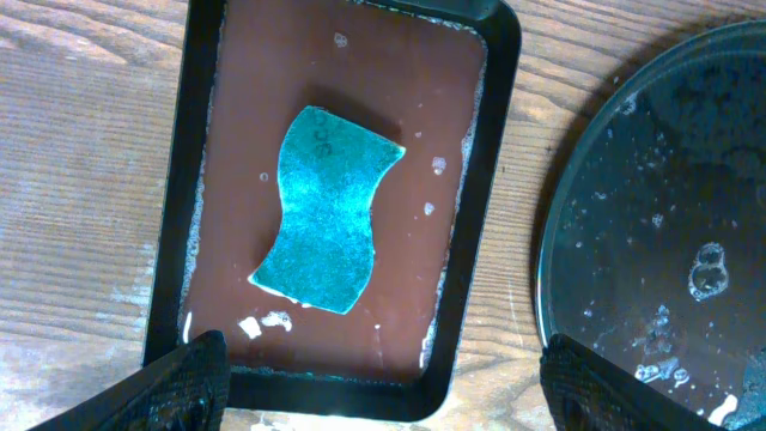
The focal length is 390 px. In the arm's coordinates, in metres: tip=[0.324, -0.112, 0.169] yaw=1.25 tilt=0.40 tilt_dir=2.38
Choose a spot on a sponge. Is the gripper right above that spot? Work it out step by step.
Sponge: at (326, 207)
Where the gripper would land: (342, 246)
Gap right in the image ~ -0.009 m
Gap up in the image ~ 0.024 m
Image right, in the arm's axes = (cos(yaw), sin(yaw)) = (cos(1.25), sin(1.25)) = (0.315, 0.949)
Image up, in the arm's axes = (-sin(yaw), cos(yaw)) = (-0.949, 0.315)
Move = gap right * image right + gap up * image up = -0.009 * (0.315, 0.949) + 0.024 * (-0.949, 0.315) = (-0.026, -0.001) m
New position = tip + move = (0.324, -0.112) + (-0.026, -0.001) = (0.298, -0.113) m
Distance to move = sqrt((-0.026)**2 + (-0.001)**2) = 0.026 m
Lined up (within 0.02 m)? 0.026 >= 0.02, so no
